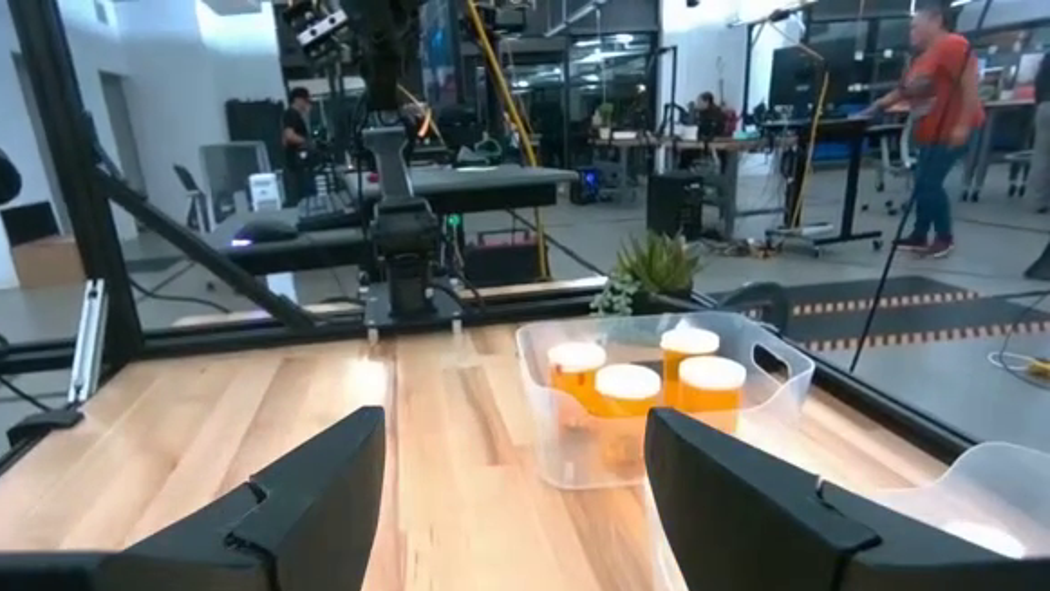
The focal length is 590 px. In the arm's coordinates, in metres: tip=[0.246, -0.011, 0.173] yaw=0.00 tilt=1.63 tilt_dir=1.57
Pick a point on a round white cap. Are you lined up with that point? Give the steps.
Round white cap: pixel (714, 373)
Going straight down, the gripper lands: below the image
Offset right in the image: about 0.155 m
Offset up in the image: about 0.295 m
Image right, in the arm's axes = (cos(yaw), sin(yaw)) = (cos(0.00), sin(0.00)) = (1.000, 0.000)
Image up, in the arm's axes = (-sin(yaw), cos(yaw)) = (0.000, 1.000)
Move = offset right * image right + offset up * image up = 0.155 * (1.000, 0.000) + 0.295 * (0.000, 1.000) = (0.155, 0.295) m
Target = tip + move = (0.246, -0.011) + (0.155, 0.295) = (0.401, 0.284) m
Length of the move = sqrt(0.155^2 + 0.295^2) = 0.333 m
Lined up (within 0.02 m)? 0.333 >= 0.02, so no
